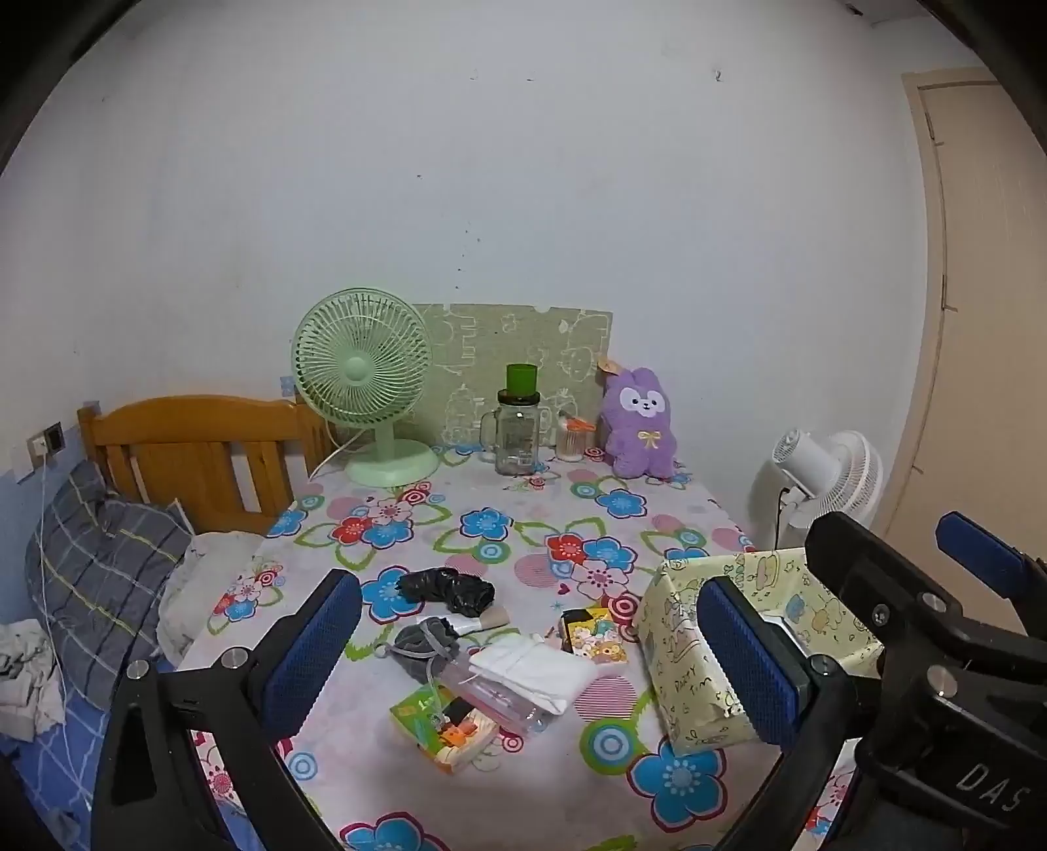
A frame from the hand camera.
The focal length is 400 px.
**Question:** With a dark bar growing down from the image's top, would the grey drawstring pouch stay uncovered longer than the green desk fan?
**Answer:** Yes

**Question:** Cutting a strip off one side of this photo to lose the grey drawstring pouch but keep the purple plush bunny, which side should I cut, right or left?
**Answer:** Left

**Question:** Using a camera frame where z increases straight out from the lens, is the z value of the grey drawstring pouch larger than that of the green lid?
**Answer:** No

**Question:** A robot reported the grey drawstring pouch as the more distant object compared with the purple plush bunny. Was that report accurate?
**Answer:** No

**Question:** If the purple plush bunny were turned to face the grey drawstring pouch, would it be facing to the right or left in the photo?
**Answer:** Left

